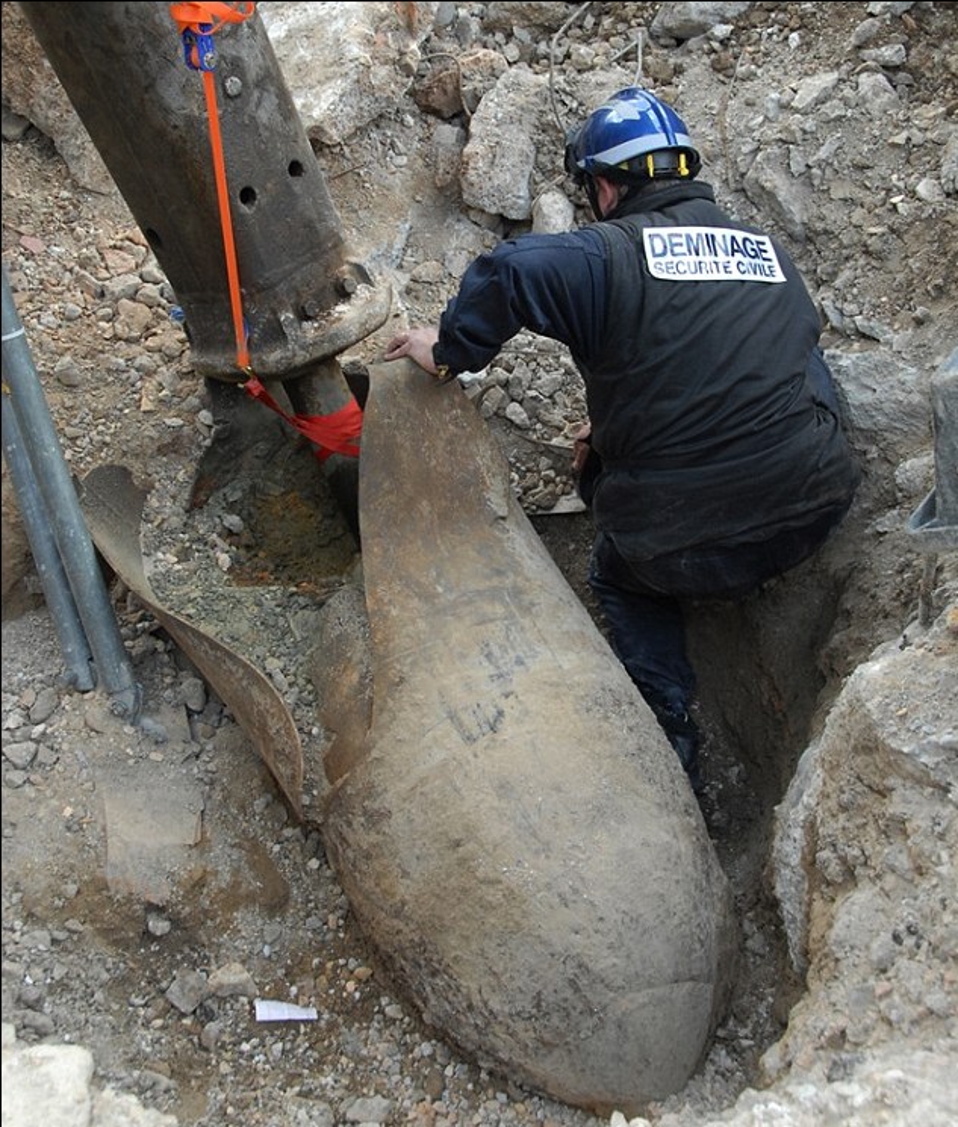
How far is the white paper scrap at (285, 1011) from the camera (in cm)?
247.1
